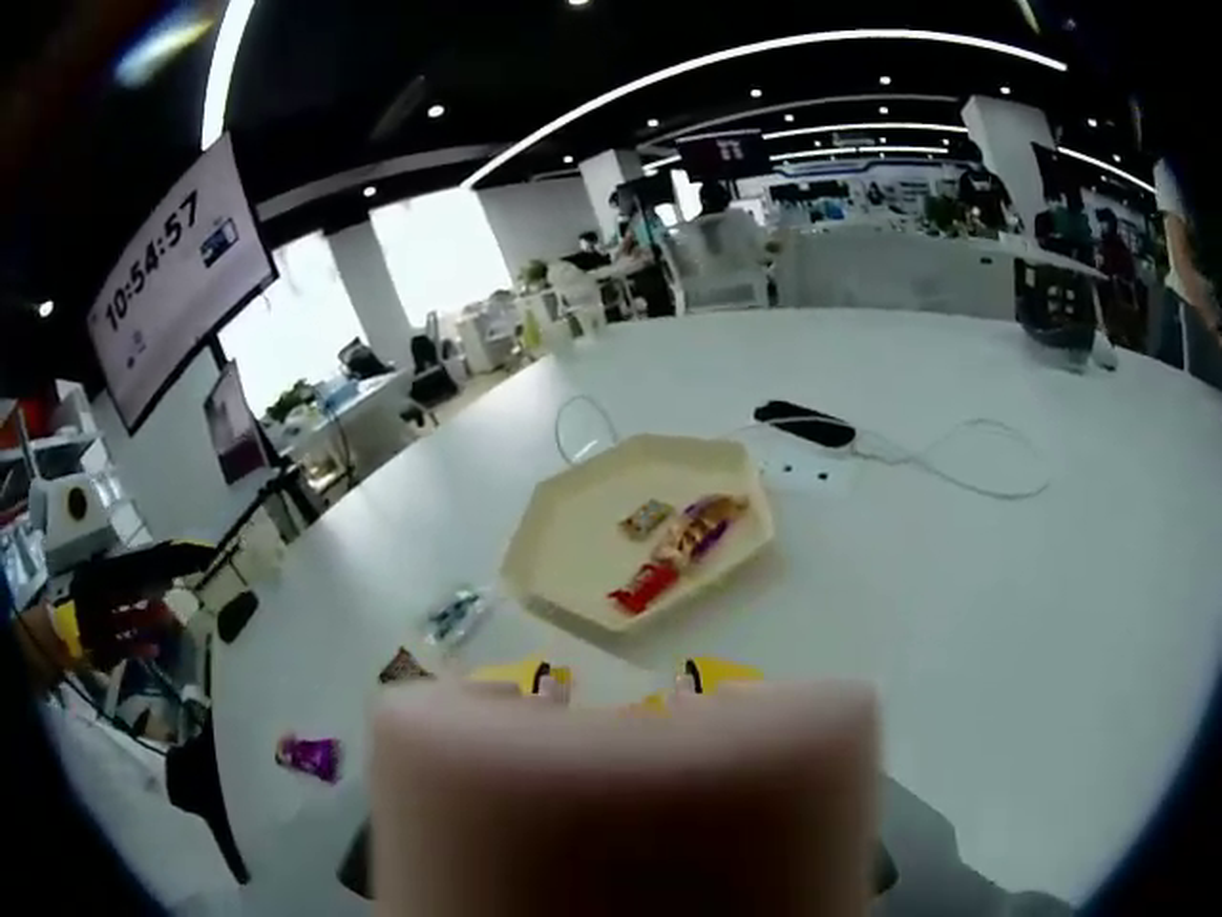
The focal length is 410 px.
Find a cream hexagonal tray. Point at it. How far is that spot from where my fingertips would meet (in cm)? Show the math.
Where the fingertips would meet: pixel (652, 639), depth: about 12.8 cm
Cream hexagonal tray: pixel (554, 554), depth: about 32.9 cm
Ahead = object depth - fingertip depth = 32.9 - 12.8 = 20.1 cm
Right of the fingertips: about -6.5 cm
Down from the fingertips: about 1.2 cm
Distance = sqrt(ahead^2 + right^2 + down^2) = sqrt(20.1^2 + (-6.5)^2 + 1.2^2) = 21.2 cm
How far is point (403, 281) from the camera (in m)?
4.100
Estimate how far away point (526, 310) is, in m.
3.783
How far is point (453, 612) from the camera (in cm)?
29.3
